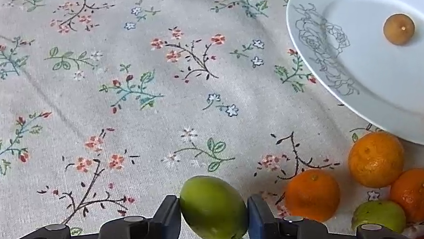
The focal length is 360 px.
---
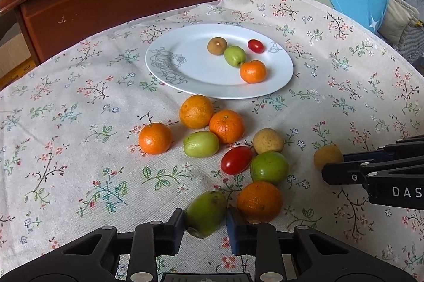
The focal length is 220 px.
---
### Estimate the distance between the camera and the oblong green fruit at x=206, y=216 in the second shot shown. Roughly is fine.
6 in

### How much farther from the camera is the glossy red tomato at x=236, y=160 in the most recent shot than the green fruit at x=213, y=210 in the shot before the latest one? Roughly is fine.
2 in

